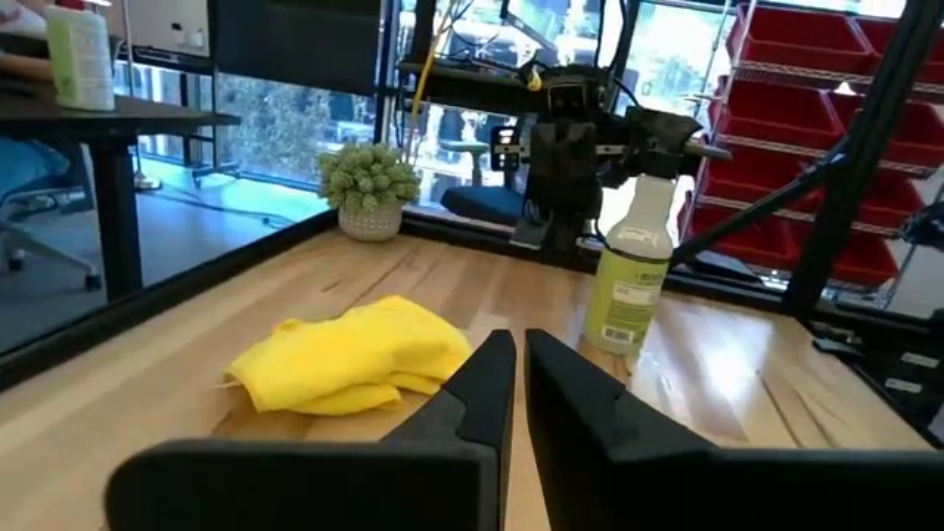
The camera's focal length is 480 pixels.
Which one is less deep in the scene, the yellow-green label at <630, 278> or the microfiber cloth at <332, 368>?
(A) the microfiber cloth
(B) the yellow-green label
A
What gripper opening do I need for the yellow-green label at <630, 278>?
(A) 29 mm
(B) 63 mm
B
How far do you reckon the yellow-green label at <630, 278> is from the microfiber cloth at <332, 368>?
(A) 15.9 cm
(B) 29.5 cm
B
